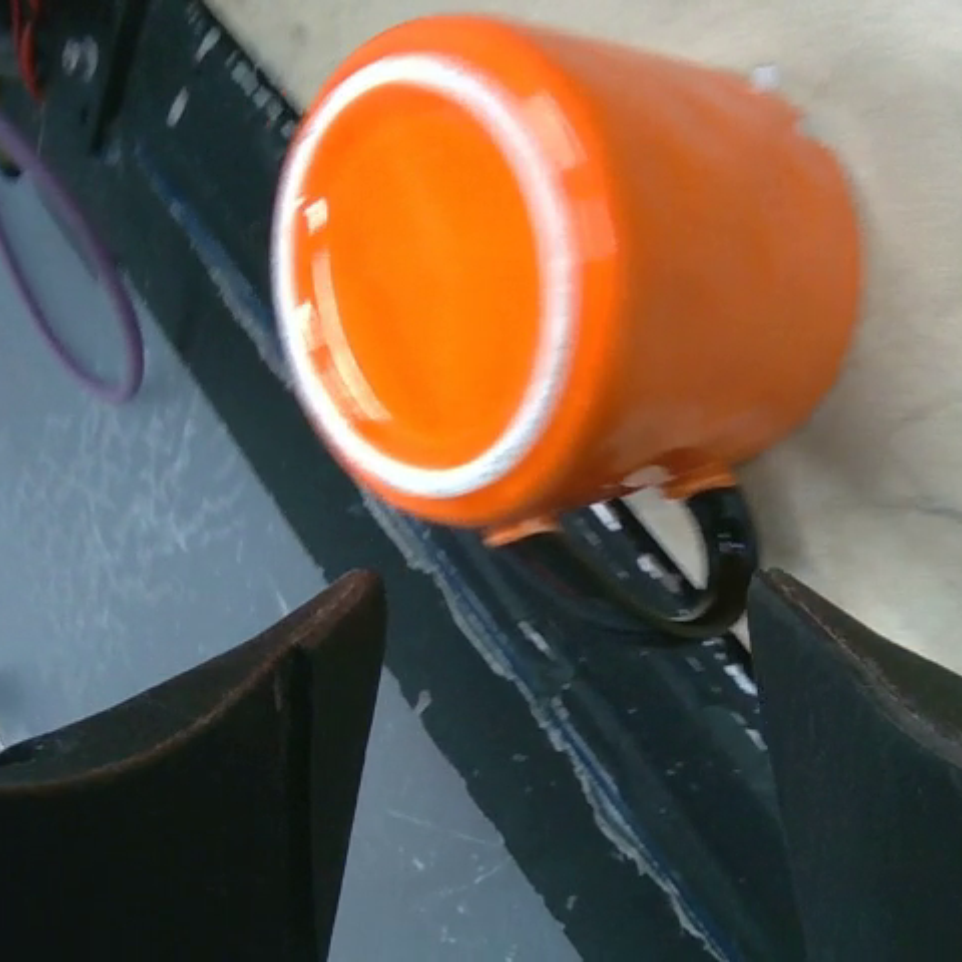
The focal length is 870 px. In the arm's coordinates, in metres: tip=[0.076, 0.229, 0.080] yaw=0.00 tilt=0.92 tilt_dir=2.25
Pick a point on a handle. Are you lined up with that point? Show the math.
Handle: pixel (716, 606)
Spot straight below the gripper: (736, 518)
Offset right in the image ≈ 0.000 m
Offset up in the image ≈ -0.018 m
Image right, in the arm's axes = (cos(yaw), sin(yaw)) = (cos(0.00), sin(0.00)) = (1.000, 0.000)
Image up, in the arm's axes = (-sin(yaw), cos(yaw)) = (0.000, 1.000)
Move = offset right × image right + offset up × image up = 0.000 × (1.000, 0.000) + (-0.018) × (0.000, 1.000) = (0.000, -0.018) m
Goal = tip + move = (0.076, 0.229) + (0.000, -0.018) = (0.076, 0.211) m
Distance to move = √(0.000² + (-0.018)²) = 0.018 m
Lined up (within 0.02 m)? 0.018 < 0.02, so yes
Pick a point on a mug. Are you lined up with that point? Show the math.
Mug: pixel (568, 239)
Spot straight below the gripper: (736, 518)
Offset right in the image ≈ 0.013 m (measured parallel to the ground, though from here the point appears left of the landing spot)
Offset up in the image ≈ 0.056 m
Image right, in the arm's axes = (cos(yaw), sin(yaw)) = (cos(0.00), sin(0.00)) = (1.000, 0.000)
Image up, in the arm's axes = (-sin(yaw), cos(yaw)) = (0.000, 1.000)
Move = offset right × image right + offset up × image up = 0.013 × (1.000, 0.000) + 0.056 × (0.000, 1.000) = (0.013, 0.056) m
Goal = tip + move = (0.076, 0.229) + (0.013, 0.056) = (0.089, 0.285) m
Distance to move = √(0.013² + 0.056²) = 0.057 m
Lined up (within 0.02 m)? 0.057 ≥ 0.02, so no
